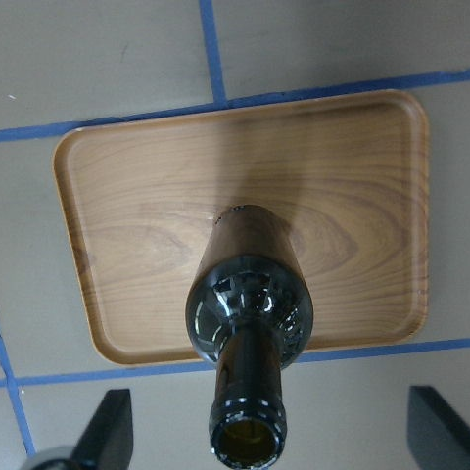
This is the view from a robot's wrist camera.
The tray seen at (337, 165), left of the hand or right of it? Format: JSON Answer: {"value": "right"}
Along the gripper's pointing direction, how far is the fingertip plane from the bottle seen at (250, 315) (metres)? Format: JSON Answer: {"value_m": 0.065}
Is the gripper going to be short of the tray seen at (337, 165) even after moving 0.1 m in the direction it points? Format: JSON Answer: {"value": true}
